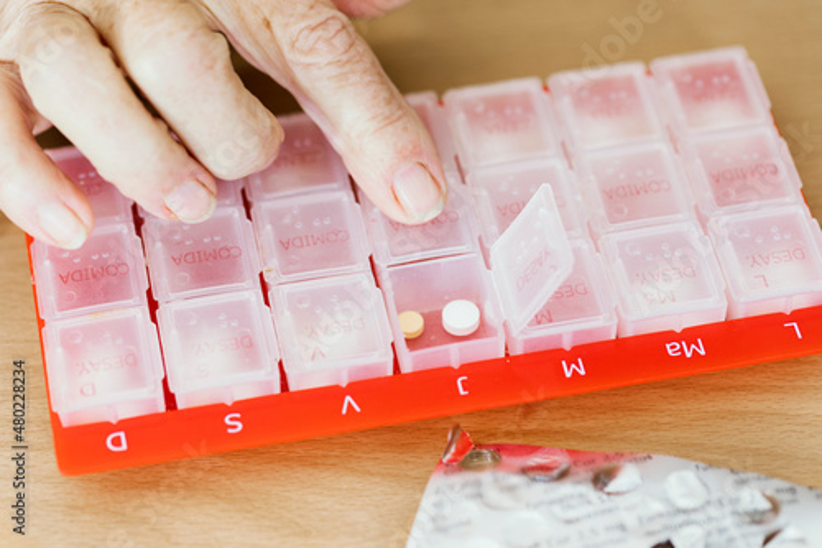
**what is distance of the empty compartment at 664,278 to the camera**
Around 33.1 cm.

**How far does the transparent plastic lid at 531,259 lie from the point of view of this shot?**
The camera is 31.5 cm from the transparent plastic lid at 531,259.

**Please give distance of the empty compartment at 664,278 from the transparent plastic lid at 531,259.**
roughly 3.4 cm

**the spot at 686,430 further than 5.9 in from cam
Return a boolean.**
True

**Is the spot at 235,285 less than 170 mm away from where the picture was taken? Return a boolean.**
False

